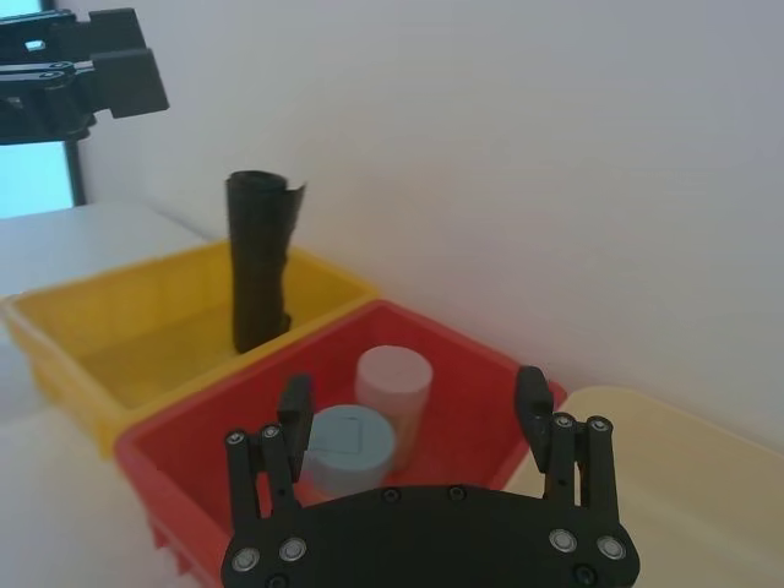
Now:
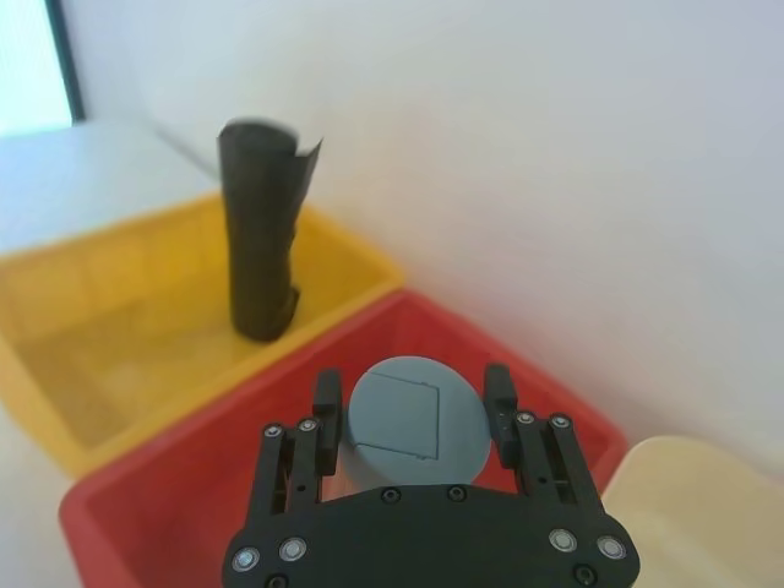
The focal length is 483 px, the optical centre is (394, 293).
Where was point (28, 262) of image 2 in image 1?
[66, 293]
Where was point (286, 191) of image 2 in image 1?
[279, 219]
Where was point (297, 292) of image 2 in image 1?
[289, 317]
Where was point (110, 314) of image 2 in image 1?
[128, 342]
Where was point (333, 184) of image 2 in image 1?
[314, 229]
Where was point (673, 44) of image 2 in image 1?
[549, 92]
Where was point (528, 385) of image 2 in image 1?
[484, 359]
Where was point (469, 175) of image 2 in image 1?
[423, 205]
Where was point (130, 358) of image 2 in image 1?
[147, 374]
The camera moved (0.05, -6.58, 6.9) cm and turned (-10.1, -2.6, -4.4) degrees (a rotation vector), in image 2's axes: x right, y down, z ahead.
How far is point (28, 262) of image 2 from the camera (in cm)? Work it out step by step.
In image 1: (66, 293)
Lens distortion: small
Without the rotation = (66, 293) rotated by (10.1, 2.6, 4.4) degrees = (95, 184)
Disparity in y = 184 - 262 = -78 px
Pixels from centre = 184 - 293 = -109 px
Depth = (focal length * move down - pixels from centre * move ahead) / disparity = (483 * (-6.58) - (-109) * 6.9) / (-78) = (-3178.14 - (-752.1)) / (-78) = -2426.04 / (-78) = 31.1 cm
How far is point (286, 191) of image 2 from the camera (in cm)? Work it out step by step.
In image 1: (279, 219)
Lens distortion: small
Without the rotation = (279, 219) rotated by (10.1, 2.6, 4.4) degrees = (307, 121)
Disparity in y = 121 - 191 = -70 px
Pixels from centre = 121 - 293 = -172 px
Depth = (focal length * move down - pixels from centre * move ahead) / disparity = (483 * (-6.58) - (-172) * 6.9) / (-70) = (-3178.14 - (-1186.8)) / (-70) = -1991.34 / (-70) = 28.4 cm
